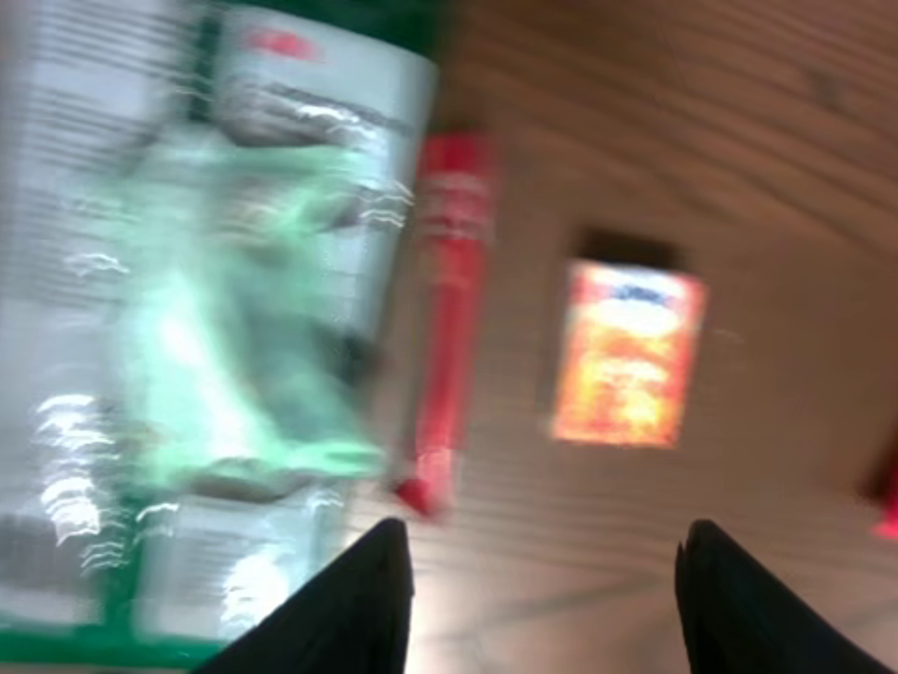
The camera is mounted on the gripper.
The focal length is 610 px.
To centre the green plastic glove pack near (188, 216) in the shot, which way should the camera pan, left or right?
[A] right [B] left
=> [B]
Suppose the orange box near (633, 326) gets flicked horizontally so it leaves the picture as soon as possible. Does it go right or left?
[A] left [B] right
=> [B]
